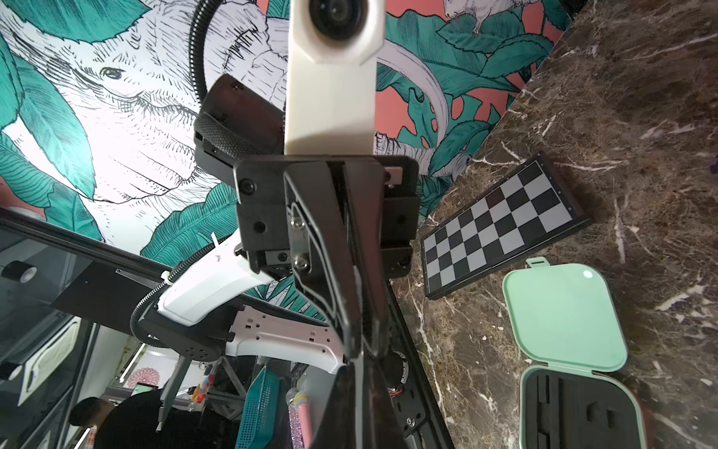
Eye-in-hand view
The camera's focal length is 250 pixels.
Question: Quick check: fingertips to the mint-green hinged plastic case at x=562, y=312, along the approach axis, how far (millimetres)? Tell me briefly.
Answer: The mint-green hinged plastic case: 158 millimeters.

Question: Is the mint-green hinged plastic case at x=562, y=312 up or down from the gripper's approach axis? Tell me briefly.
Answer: It's down in the gripper's frame.

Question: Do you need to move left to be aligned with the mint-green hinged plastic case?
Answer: no

